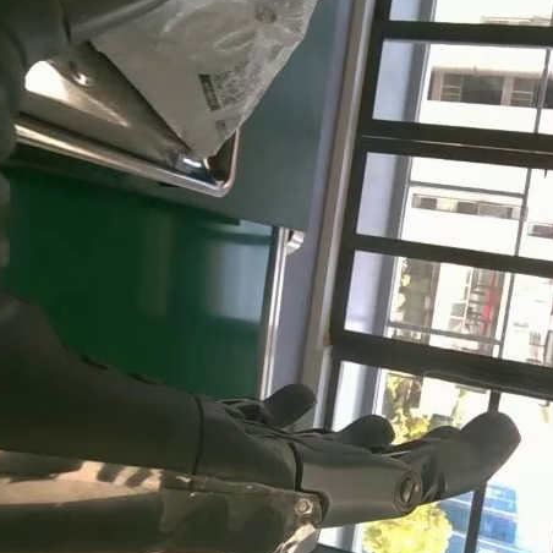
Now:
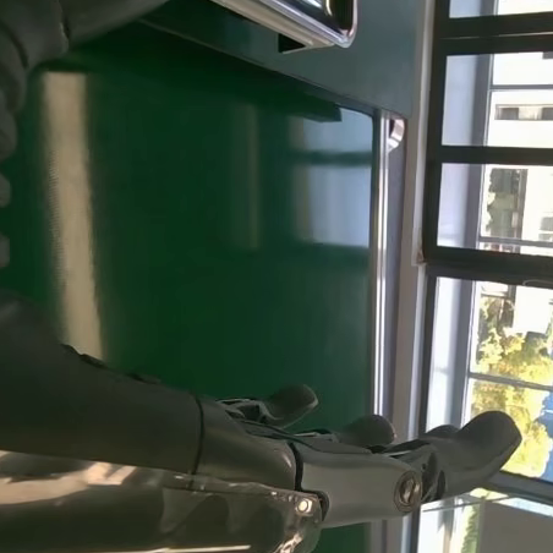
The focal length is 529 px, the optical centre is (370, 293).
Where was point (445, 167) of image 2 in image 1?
[359, 254]
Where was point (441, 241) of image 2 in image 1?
[349, 325]
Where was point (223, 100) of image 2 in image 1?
[102, 220]
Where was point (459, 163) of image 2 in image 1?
[372, 252]
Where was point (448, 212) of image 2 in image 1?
[359, 294]
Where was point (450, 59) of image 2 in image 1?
[370, 155]
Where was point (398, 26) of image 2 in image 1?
[301, 148]
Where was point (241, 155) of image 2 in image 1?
[119, 272]
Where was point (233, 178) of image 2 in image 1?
[106, 294]
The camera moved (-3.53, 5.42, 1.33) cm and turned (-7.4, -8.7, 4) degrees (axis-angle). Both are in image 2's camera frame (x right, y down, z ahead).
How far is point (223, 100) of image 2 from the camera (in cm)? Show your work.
In image 1: (102, 220)
Lens distortion: small
Corrected for the turn = (102, 220) rotated by (7.4, 8.7, -4) degrees = (185, 171)
Disparity in y = 171 - 100 = 71 px
Pixels from centre = 171 - 293 = -122 px
Depth = (focal length * move down - pixels from centre * move ahead) / disparity = (529 * 5.42 - (-122) * 1.33) / 71 = (2867.18 - (-162.26)) / 71 = 3029.44 / 71 = 42.7 cm
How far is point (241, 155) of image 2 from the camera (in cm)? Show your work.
In image 1: (119, 272)
Lens distortion: small
Corrected for the turn = (119, 272) rotated by (7.4, 8.7, -4) degrees = (206, 220)
Disparity in y = 220 - 155 = 65 px
Pixels from centre = 220 - 293 = -73 px
Depth = (focal length * move down - pixels from centre * move ahead) / disparity = (529 * 5.42 - (-73) * 1.33) / 65 = (2867.18 - (-97.09)) / 65 = 2964.27 / 65 = 45.6 cm
